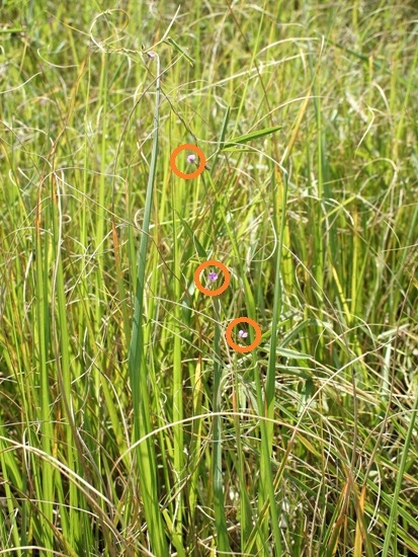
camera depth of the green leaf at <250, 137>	121 cm
